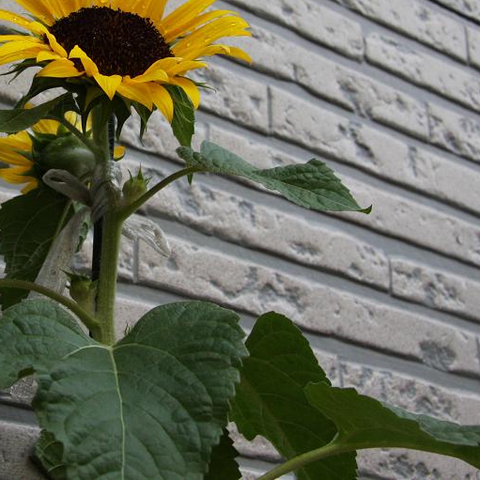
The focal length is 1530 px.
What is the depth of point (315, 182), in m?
0.814
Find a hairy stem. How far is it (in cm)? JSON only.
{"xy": [39, 290], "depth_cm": 81.1}
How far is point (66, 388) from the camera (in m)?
0.706
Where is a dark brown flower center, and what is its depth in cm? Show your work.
Pixel: (112, 39)
Endpoints: (53, 24), (172, 55)
Span in pixels = sqrt((172 - 53)**2 + (55 - 24)**2) = 123 px
True span ~ 6.7 cm
Depth = focal length * true span / span in pixels = 1530 * 6.7 / 123 = 83.3 cm
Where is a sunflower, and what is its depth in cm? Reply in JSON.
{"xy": [110, 28], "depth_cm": 82.3}
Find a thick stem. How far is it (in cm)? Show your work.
Pixel: (106, 232)
Endpoints: (104, 112), (106, 343)
Span in pixels = sqrt((106 - 104)**2 + (343 - 112)**2) = 231 px
True span ~ 12.5 cm
Depth = focal length * true span / span in pixels = 1530 * 12.5 / 231 = 82.8 cm
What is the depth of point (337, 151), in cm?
121.6
